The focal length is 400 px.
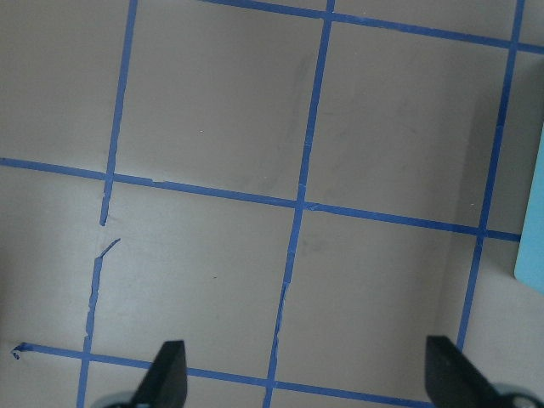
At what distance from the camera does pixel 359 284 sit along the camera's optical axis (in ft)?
1.691

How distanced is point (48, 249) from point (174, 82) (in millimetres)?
271

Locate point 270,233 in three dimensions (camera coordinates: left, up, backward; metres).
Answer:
(0.004, -0.038, -0.511)

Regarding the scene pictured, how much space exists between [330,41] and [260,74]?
0.097 m

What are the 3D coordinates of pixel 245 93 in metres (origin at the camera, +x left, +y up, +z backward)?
(0.036, 0.140, -0.500)

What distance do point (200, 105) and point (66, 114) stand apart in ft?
0.559

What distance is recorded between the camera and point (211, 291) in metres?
0.516

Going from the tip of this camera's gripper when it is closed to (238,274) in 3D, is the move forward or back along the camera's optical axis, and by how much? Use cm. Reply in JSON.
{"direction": "forward", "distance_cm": 35.5}

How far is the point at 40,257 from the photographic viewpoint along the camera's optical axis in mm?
514

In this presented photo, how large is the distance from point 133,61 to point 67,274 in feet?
0.940

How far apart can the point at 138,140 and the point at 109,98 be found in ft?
0.213

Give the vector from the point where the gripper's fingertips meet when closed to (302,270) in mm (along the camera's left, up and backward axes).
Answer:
(-25, -29, -354)

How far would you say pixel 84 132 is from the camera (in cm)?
50.3

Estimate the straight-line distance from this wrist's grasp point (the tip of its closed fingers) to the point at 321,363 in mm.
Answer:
396

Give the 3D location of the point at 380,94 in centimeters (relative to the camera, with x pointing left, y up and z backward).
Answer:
(-13.5, 13.8, -50.0)

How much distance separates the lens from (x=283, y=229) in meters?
0.511

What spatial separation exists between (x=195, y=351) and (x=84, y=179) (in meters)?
0.265

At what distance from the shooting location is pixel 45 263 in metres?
0.514

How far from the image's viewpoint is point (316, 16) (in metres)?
0.494

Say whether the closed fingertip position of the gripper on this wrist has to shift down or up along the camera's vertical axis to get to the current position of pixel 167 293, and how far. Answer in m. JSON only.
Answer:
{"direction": "down", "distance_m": 0.059}

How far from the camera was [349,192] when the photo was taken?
1.666 feet

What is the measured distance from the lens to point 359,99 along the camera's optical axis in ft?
1.641
